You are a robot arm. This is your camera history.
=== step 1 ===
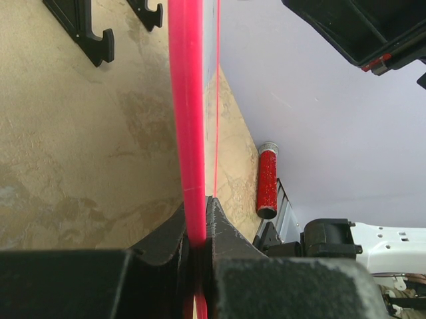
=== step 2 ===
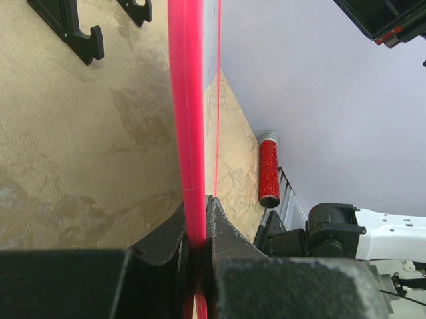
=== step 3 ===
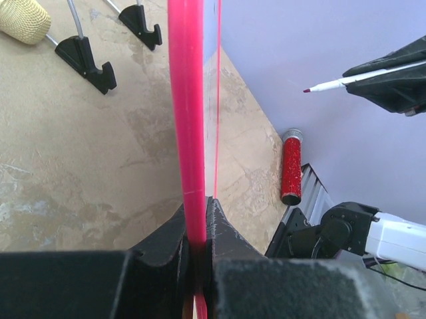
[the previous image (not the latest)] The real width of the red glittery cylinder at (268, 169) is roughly 41 millimetres.
